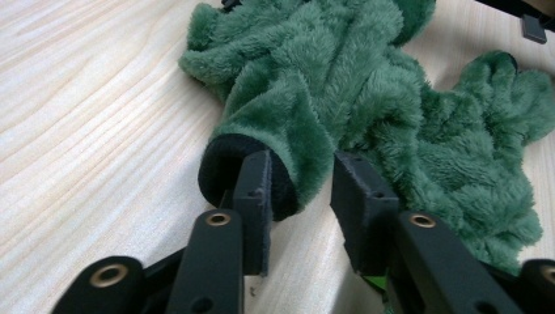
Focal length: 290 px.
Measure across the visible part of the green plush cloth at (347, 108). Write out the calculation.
Real size ≈ 20.9 cm
Endpoints: (187, 73), (522, 146)
Size in the image = √((522 - 187)² + (146 - 73)²) = 343 px
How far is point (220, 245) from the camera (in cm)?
6.1
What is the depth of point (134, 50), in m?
0.188
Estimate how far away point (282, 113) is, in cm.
12.0
